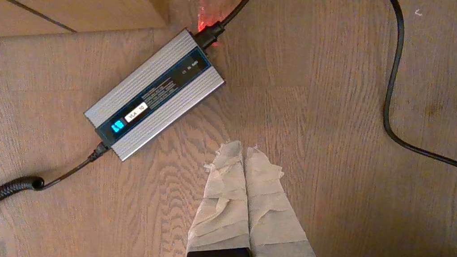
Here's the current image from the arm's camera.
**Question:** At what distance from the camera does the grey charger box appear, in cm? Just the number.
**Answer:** 45

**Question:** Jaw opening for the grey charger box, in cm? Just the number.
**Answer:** 10

